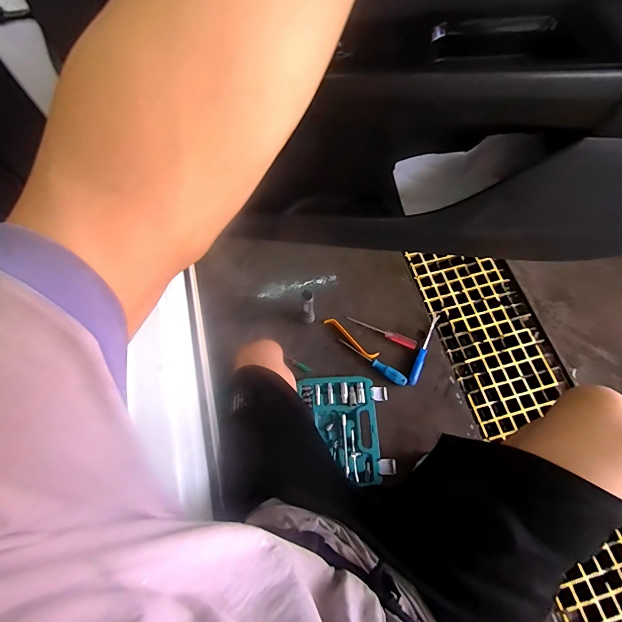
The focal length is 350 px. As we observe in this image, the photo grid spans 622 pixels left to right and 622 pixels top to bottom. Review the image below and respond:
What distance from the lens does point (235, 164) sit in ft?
0.53

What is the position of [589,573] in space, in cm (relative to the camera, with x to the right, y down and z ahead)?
(60.2, 56.7, 76.3)

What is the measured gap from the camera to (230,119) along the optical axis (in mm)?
148

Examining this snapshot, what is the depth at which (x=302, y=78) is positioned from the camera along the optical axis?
15.0cm

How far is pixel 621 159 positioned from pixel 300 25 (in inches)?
16.09

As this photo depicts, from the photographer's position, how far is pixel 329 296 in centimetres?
99.1

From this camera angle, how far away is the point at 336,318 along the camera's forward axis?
0.97 m

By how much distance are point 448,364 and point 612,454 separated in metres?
0.55

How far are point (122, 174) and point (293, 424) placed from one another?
2.236 feet

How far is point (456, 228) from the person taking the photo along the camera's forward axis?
50.5 centimetres

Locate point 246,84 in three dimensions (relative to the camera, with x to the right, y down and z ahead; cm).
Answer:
(-2.6, -9.3, 14.2)

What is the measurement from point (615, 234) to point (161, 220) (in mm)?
591

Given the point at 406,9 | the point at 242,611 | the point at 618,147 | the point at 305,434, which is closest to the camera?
the point at 242,611

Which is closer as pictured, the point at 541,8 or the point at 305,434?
the point at 541,8

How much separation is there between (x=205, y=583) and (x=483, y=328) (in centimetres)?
91.8

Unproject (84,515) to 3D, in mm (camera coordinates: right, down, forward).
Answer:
(-130, 118, 201)

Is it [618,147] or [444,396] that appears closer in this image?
[618,147]

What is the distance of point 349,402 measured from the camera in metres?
0.87

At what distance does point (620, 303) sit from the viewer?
40.61 inches

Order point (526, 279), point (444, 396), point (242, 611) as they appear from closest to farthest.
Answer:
point (242, 611) → point (444, 396) → point (526, 279)

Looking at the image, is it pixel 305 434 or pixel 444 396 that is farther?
pixel 444 396

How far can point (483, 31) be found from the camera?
330 millimetres

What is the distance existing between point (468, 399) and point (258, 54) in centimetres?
93.4
